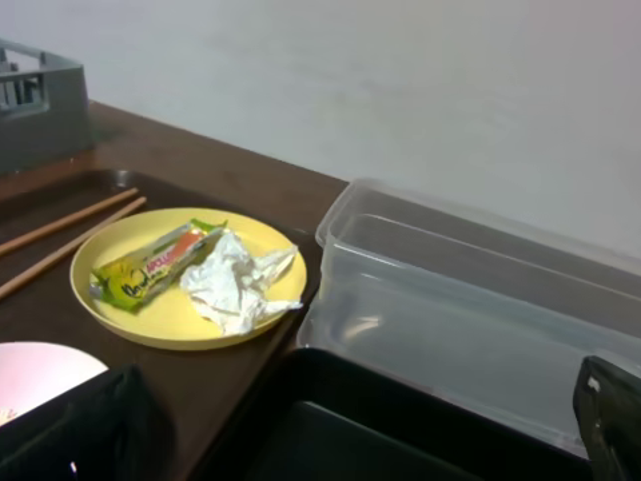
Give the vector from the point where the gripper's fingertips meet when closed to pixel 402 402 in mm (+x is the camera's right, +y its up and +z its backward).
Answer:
(46, -69, -177)

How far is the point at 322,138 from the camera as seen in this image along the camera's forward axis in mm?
624

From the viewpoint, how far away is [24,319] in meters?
0.314

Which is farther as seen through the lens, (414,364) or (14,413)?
(414,364)

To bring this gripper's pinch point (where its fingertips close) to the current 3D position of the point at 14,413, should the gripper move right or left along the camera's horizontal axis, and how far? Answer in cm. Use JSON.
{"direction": "left", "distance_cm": 17.2}

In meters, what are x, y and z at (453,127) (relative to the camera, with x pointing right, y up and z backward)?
(0.174, 0.147, -0.553)

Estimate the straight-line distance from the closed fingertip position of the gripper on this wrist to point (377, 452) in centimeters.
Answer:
20.2

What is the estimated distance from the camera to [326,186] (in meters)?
0.611

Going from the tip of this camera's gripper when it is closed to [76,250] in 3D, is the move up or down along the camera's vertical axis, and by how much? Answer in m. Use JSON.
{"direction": "up", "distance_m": 0.026}

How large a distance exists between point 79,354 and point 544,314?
27.1 centimetres

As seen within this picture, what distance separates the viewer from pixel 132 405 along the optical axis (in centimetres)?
9.5

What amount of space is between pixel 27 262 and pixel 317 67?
0.407 metres

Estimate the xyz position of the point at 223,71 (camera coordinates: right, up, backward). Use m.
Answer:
(-0.139, 0.245, -0.637)

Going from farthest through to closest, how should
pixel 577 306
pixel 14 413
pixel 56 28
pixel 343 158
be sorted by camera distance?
pixel 56 28
pixel 343 158
pixel 577 306
pixel 14 413

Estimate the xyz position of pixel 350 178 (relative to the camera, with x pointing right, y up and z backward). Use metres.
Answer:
(0.045, 0.091, -0.634)

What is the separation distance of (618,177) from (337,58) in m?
0.387

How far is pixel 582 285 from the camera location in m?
0.359

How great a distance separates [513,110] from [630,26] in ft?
0.472

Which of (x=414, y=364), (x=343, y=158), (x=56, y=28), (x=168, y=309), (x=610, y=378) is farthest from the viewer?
(x=56, y=28)

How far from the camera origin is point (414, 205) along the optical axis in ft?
1.255

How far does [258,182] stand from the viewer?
0.585 m

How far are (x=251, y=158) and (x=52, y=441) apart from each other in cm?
59.9

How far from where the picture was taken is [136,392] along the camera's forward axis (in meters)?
0.096

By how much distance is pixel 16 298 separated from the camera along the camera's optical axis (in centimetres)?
33.0

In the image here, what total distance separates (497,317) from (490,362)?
1.44 inches

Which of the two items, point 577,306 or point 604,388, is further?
point 577,306

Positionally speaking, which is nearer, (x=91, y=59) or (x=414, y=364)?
(x=414, y=364)
